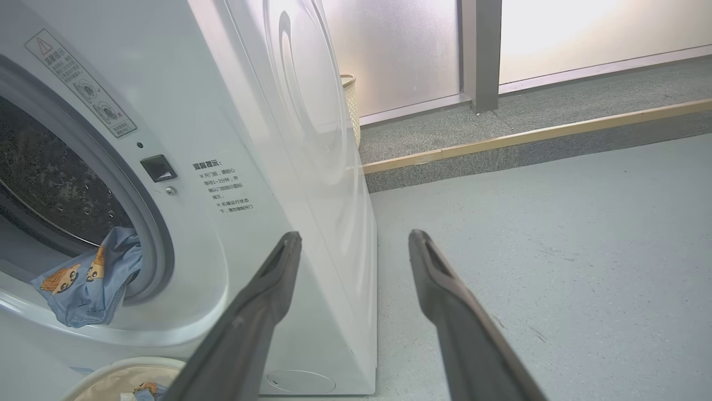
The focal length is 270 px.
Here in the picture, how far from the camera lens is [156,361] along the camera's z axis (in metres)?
0.405

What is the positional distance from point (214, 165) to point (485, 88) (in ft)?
3.544

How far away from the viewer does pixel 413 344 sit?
54.2 cm

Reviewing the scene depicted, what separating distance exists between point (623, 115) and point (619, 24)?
1.525ft

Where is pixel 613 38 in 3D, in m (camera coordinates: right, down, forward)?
(1.010, -0.619, 1.008)

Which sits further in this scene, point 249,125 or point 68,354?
point 68,354

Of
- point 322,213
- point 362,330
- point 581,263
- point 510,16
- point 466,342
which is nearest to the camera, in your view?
point 466,342

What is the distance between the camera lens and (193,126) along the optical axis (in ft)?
0.636

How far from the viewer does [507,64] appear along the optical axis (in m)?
1.086

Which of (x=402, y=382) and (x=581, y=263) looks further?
(x=581, y=263)

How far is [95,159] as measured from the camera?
232mm

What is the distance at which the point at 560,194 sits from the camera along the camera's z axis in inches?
30.78

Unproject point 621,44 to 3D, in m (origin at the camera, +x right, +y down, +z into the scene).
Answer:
(1.049, -0.602, 1.017)

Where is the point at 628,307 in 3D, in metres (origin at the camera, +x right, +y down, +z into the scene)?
(0.519, 0.206, 0.493)

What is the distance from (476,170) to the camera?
95.0cm

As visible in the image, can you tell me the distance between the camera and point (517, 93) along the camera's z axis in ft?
3.576

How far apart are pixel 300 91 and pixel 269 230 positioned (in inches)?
6.66

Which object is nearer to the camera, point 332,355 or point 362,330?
point 332,355

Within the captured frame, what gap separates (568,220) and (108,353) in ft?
3.345

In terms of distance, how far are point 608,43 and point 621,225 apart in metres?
0.840

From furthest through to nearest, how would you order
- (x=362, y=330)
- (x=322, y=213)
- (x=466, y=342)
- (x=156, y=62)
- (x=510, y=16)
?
(x=510, y=16) → (x=362, y=330) → (x=322, y=213) → (x=156, y=62) → (x=466, y=342)

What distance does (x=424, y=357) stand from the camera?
516 mm

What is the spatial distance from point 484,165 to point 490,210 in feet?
0.678
